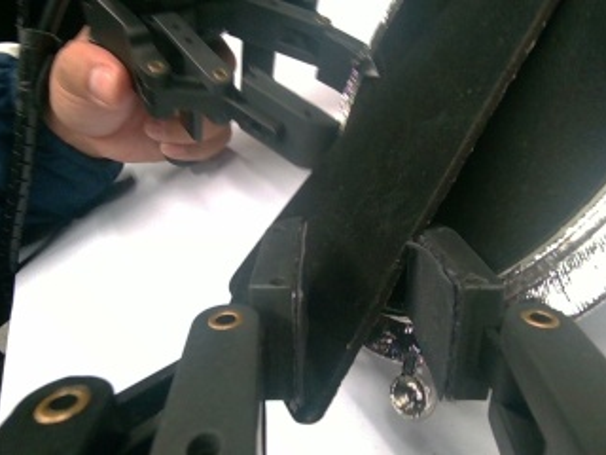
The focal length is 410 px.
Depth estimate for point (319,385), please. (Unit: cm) about 8.9 cm
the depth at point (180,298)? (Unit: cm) about 19.9 cm
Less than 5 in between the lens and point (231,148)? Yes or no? no
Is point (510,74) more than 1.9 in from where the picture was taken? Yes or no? yes
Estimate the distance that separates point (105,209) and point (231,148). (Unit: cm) about 10.3 cm
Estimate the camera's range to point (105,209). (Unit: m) about 0.299 m
